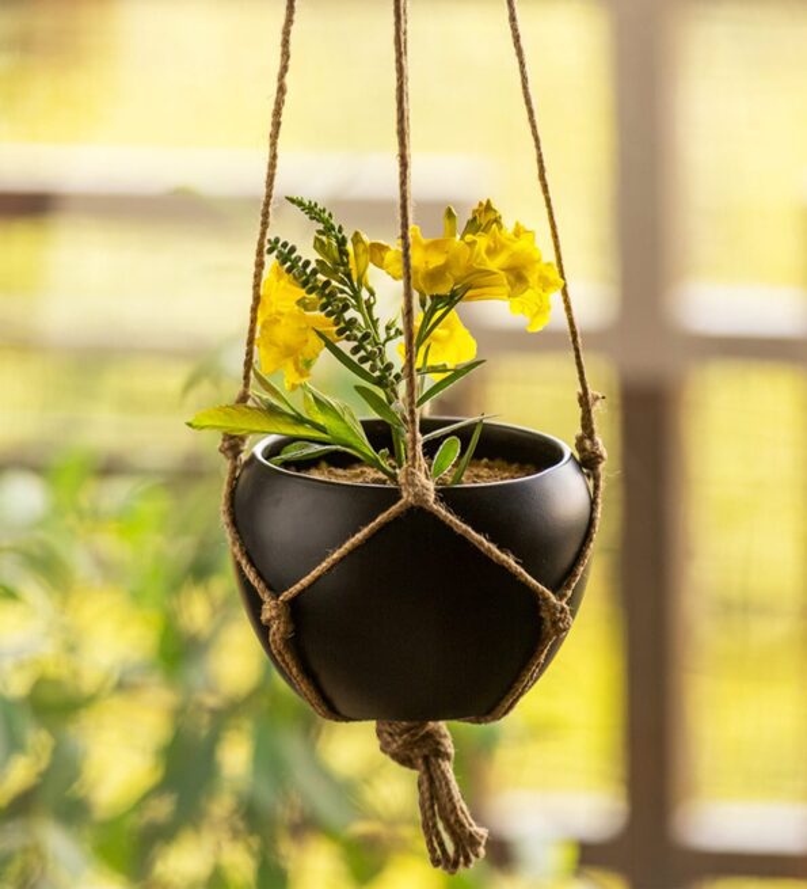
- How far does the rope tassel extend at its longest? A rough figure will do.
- 7 cm
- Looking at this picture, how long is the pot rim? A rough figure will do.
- 14 cm
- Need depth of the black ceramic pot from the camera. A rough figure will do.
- 96 cm
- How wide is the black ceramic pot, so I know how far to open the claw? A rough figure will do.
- 14 cm
